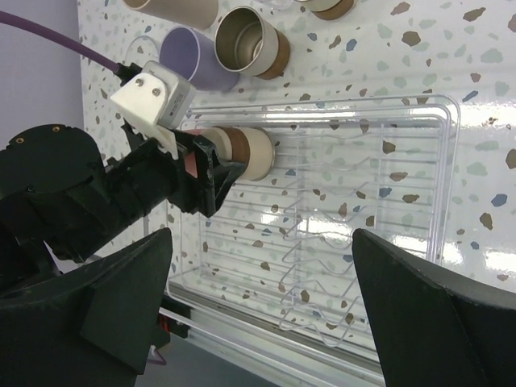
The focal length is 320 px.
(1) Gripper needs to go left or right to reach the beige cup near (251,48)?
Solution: left
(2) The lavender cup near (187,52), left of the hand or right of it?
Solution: left
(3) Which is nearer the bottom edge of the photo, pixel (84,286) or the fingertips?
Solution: pixel (84,286)
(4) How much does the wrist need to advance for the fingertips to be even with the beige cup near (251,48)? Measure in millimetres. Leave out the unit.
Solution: 383
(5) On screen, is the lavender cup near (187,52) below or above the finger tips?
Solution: above
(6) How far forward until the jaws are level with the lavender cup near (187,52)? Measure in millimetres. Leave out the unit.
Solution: 377
